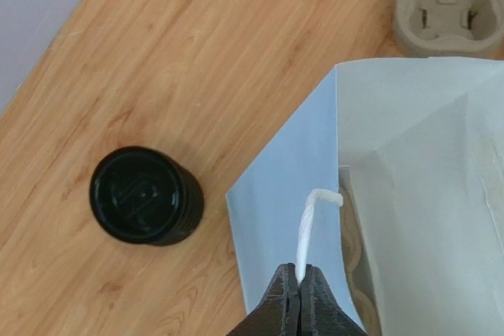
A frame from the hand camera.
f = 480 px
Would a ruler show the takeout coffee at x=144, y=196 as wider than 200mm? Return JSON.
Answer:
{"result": false}
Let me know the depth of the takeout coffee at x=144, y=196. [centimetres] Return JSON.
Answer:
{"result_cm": 45.6}
